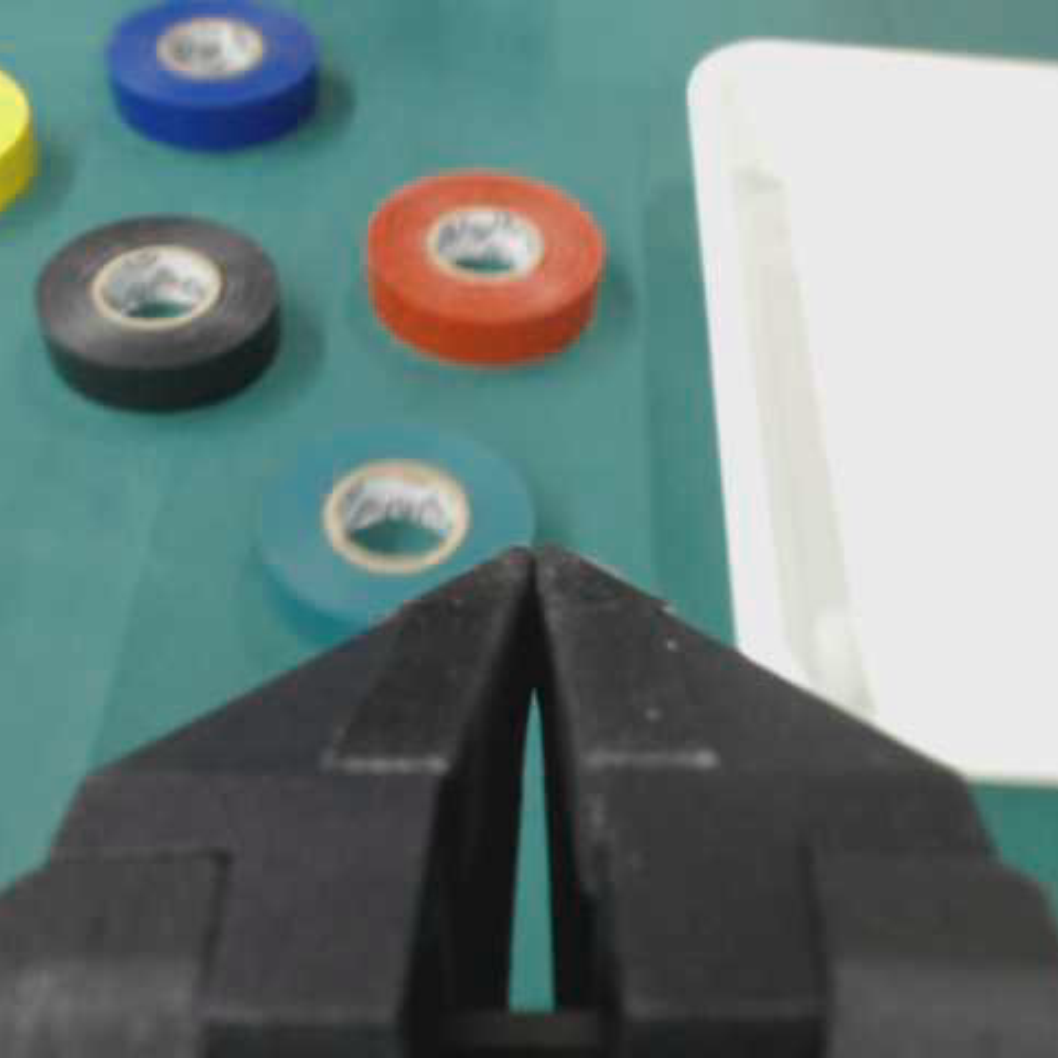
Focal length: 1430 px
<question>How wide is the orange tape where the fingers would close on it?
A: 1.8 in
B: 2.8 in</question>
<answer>B</answer>
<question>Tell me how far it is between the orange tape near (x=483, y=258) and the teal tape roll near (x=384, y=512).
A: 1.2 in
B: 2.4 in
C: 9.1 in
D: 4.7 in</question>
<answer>D</answer>
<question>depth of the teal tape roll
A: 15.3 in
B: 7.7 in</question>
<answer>A</answer>
